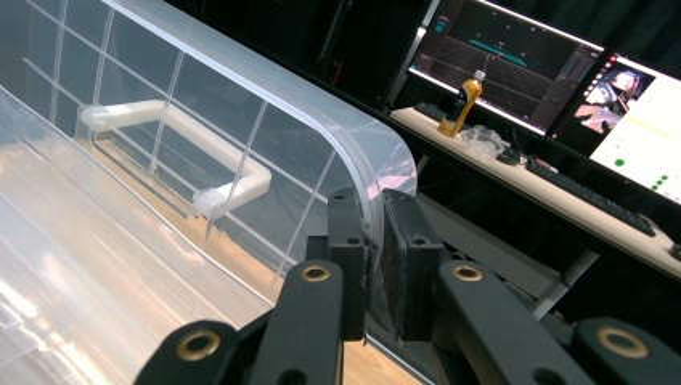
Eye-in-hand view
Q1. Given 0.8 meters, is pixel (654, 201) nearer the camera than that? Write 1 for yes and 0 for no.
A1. 0

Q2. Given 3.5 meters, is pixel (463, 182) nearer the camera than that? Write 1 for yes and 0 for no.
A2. 1

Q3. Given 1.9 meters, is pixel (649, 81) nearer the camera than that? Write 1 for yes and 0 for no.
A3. 1

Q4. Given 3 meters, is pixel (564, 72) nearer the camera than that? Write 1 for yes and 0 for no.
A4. 1

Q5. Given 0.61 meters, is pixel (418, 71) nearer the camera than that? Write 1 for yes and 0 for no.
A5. 0

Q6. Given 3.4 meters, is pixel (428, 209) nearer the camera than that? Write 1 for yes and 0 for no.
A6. 1

